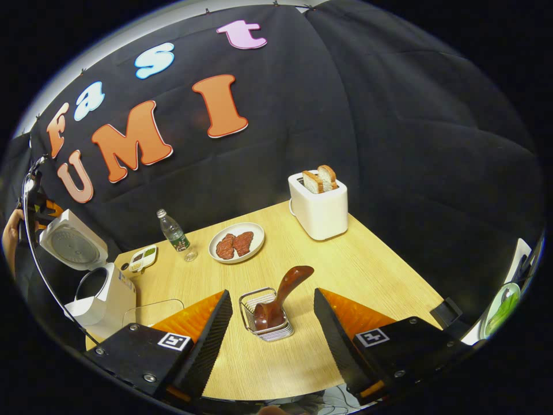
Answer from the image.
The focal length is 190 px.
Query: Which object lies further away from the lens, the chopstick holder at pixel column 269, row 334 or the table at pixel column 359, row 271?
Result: the table
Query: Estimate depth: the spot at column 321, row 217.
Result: about 0.469 metres
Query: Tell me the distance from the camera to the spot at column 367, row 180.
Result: about 0.770 metres
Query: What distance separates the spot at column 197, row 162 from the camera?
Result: about 0.664 metres
